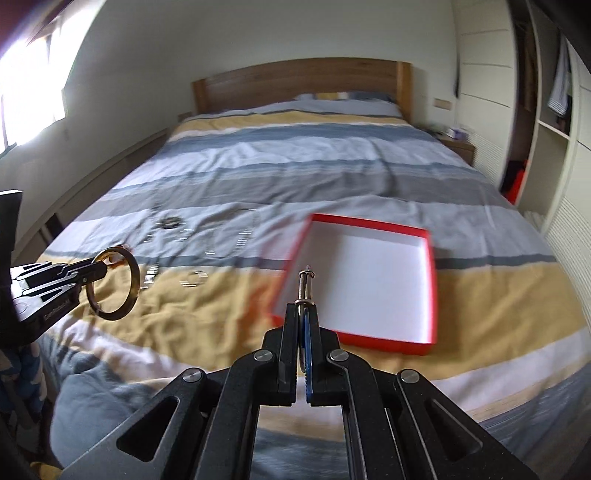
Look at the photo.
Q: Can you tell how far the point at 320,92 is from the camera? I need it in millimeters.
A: 1485 millimetres
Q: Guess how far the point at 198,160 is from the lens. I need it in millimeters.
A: 869 millimetres
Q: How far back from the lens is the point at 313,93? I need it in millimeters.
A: 1482 millimetres
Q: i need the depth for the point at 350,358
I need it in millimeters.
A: 75 millimetres
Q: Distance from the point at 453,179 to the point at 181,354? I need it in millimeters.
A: 764 millimetres
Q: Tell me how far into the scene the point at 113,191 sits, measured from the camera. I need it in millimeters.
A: 783 millimetres
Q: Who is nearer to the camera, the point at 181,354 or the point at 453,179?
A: the point at 181,354
